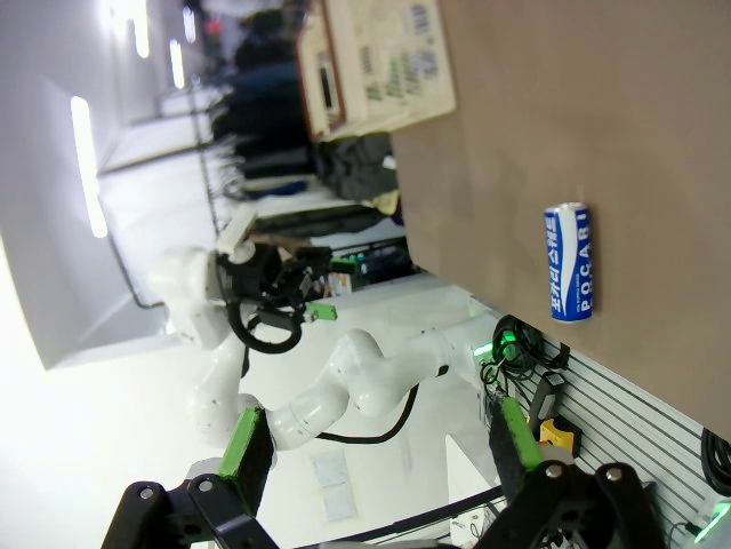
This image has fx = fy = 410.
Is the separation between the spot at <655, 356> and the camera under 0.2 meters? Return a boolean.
false

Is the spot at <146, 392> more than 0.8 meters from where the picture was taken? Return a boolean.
true

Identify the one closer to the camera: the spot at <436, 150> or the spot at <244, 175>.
the spot at <436, 150>

